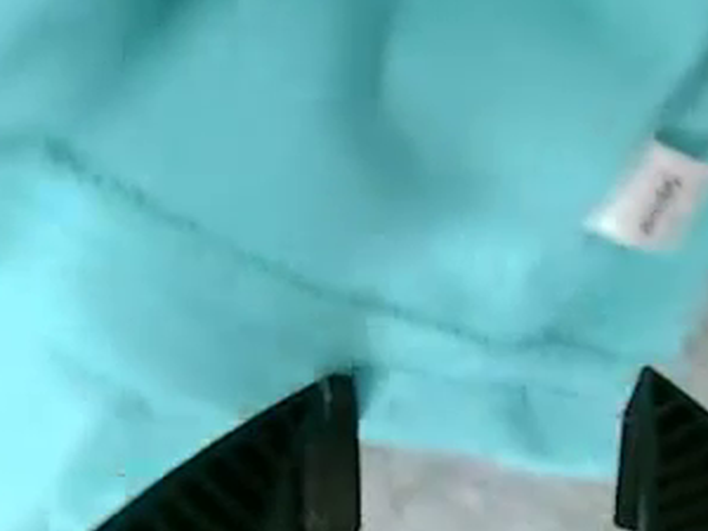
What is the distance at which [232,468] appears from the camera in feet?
0.374

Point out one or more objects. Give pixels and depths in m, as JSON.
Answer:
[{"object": "white label", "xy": [657, 194], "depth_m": 0.136}]

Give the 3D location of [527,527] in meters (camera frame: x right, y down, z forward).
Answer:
(0.030, 0.045, 0.185)

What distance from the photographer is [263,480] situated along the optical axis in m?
0.113

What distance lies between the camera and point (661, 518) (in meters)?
0.101

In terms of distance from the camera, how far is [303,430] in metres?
0.123

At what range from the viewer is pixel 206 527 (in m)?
0.104

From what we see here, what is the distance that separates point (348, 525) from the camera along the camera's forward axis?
12.6 cm

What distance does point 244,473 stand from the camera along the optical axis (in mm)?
114

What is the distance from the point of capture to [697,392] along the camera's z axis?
17.1 centimetres
